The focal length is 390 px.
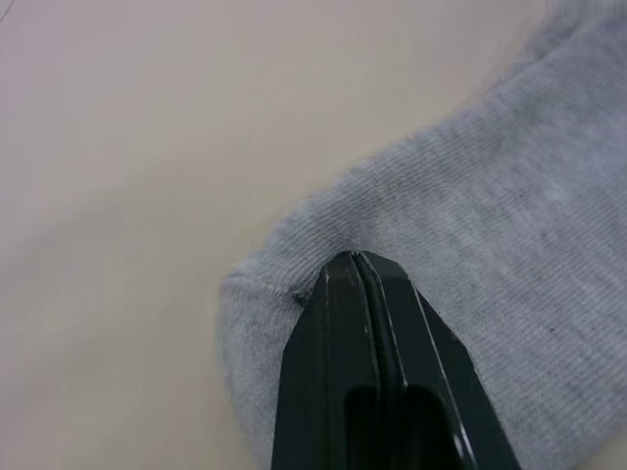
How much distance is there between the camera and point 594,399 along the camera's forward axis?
77mm

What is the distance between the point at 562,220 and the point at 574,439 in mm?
48

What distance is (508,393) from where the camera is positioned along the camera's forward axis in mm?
79

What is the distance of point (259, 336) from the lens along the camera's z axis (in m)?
0.083

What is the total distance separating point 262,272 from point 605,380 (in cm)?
7.5

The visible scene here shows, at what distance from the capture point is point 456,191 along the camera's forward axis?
9.5 centimetres

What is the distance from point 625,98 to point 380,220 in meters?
0.076

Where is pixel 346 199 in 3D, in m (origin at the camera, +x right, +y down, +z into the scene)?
(0.008, -0.008, 0.092)

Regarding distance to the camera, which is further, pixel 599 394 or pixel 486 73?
pixel 486 73

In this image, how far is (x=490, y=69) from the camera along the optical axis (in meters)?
0.107

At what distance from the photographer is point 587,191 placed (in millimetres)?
95

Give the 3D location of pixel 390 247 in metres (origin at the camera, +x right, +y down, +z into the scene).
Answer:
(0.019, 0.003, 0.093)

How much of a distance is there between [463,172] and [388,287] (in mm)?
42

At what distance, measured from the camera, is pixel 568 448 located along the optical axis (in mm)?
75

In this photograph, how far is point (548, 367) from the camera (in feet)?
0.264

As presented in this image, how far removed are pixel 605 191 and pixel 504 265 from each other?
0.108 ft

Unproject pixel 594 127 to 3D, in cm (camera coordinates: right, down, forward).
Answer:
(7.4, -2.8, 10.1)

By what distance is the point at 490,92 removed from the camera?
101 millimetres

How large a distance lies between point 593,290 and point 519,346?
0.022 metres
